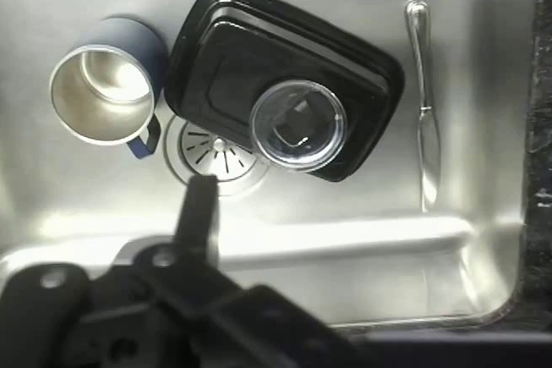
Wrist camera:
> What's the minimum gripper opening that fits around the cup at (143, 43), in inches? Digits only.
3.8
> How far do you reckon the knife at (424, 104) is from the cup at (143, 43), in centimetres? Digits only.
28.0
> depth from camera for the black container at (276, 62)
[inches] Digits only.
21.8
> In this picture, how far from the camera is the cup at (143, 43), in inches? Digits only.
21.5
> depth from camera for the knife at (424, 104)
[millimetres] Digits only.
619
